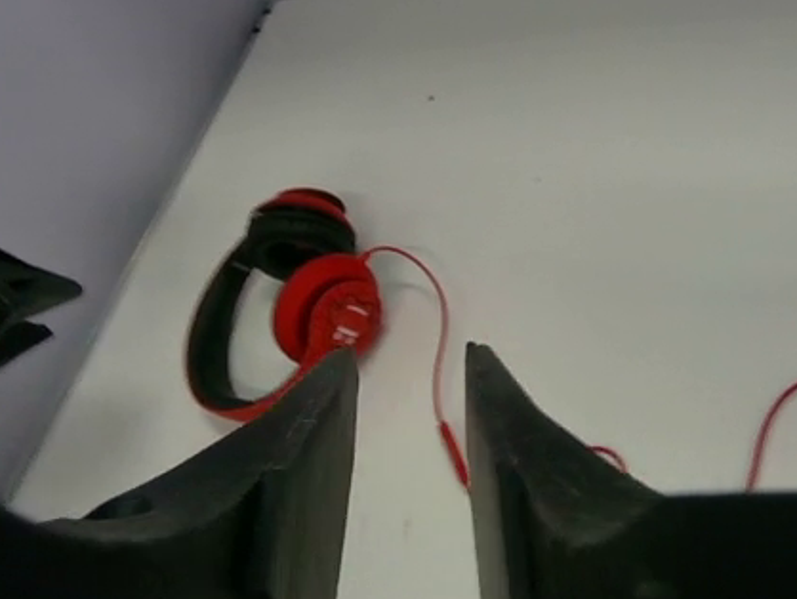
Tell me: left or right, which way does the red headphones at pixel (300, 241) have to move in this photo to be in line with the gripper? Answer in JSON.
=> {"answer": "right"}
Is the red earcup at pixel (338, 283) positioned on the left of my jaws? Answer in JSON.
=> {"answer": true}
